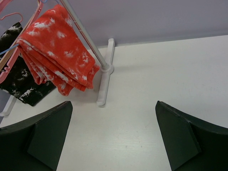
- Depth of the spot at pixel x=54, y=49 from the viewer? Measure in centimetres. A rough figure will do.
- Roughly 43 centimetres from the viewpoint.
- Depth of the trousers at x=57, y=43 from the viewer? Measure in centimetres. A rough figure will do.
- Roughly 43 centimetres from the viewpoint.
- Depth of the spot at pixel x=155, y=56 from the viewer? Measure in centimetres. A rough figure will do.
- Roughly 64 centimetres from the viewpoint.
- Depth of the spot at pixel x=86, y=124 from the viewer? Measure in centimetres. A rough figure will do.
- Roughly 57 centimetres from the viewpoint.
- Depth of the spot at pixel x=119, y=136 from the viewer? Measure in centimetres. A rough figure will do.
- Roughly 51 centimetres from the viewpoint.
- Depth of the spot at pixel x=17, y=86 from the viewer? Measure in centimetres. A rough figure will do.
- Roughly 64 centimetres from the viewpoint.
